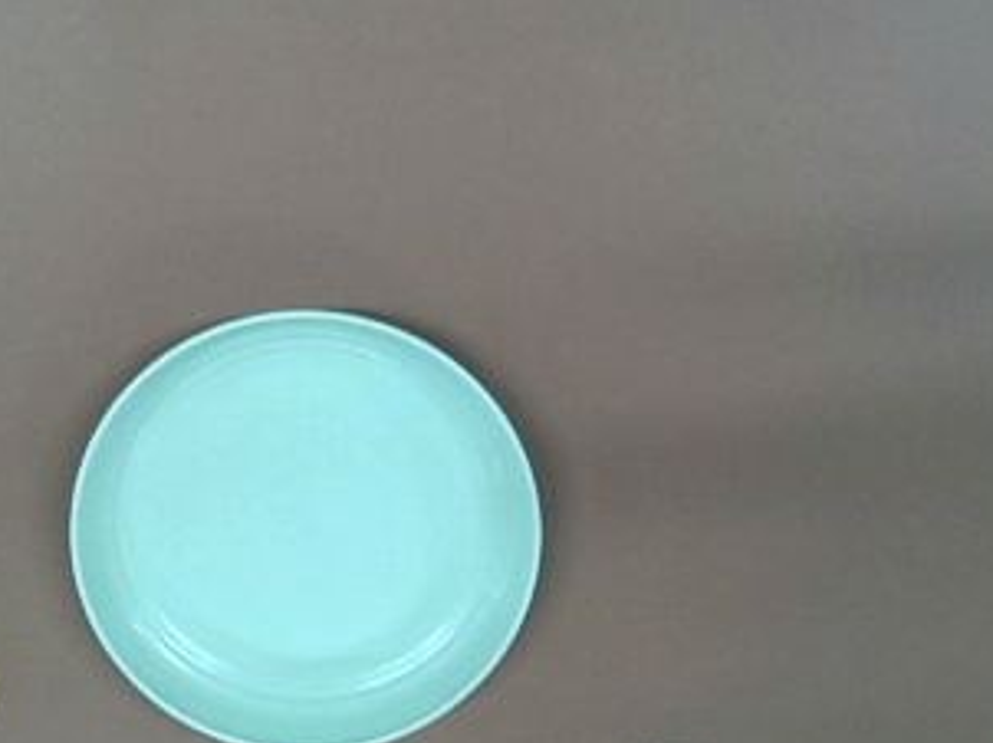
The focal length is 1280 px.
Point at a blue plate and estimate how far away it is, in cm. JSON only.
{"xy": [307, 498], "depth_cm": 55.2}
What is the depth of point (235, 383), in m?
0.540
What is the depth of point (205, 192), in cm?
52.9
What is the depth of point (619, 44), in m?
0.516
